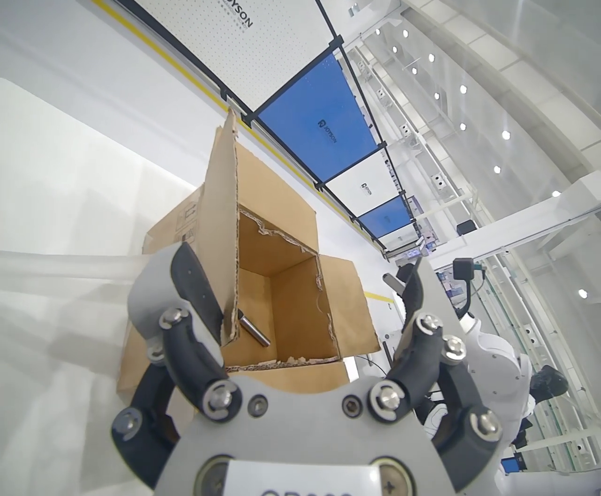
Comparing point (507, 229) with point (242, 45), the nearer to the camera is point (242, 45).
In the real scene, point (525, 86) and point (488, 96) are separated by 1.17 m, point to point.
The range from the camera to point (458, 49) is 7.03 m.
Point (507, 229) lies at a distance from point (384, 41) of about 8.68 m.
